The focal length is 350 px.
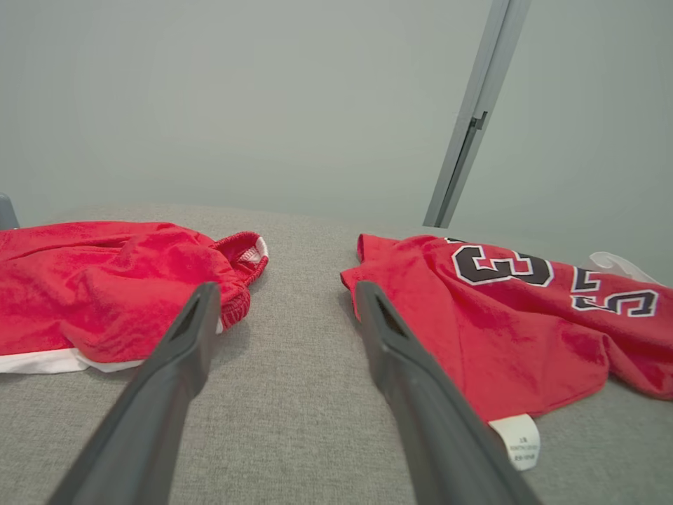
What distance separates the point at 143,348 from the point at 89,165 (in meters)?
0.53

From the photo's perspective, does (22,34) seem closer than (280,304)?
No

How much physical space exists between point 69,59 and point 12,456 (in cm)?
55.0

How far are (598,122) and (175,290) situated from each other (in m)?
0.74

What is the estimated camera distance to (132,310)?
18.5cm

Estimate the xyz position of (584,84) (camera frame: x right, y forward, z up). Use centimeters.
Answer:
(40.2, 58.7, 27.4)

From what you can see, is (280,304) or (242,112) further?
(242,112)

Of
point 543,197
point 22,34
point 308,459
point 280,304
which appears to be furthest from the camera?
point 543,197

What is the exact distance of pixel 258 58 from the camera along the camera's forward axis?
495 mm

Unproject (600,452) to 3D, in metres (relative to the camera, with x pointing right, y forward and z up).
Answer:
(0.150, 0.210, -0.114)

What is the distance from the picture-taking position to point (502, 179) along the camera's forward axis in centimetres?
66.6

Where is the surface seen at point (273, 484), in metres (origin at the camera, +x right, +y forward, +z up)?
(-0.031, 0.164, -0.112)

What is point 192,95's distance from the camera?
1.664 ft

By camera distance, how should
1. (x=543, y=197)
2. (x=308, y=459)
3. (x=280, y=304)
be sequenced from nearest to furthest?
1. (x=308, y=459)
2. (x=280, y=304)
3. (x=543, y=197)

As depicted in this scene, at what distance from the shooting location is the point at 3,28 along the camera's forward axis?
0.41m

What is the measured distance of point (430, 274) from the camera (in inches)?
11.49

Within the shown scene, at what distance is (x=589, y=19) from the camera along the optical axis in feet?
1.74

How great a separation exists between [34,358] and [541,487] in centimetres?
29.1

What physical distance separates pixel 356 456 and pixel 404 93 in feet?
1.73

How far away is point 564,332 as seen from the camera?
0.892 ft

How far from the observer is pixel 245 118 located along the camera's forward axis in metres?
0.54

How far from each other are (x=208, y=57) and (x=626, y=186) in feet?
2.60

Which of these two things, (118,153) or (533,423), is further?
(118,153)
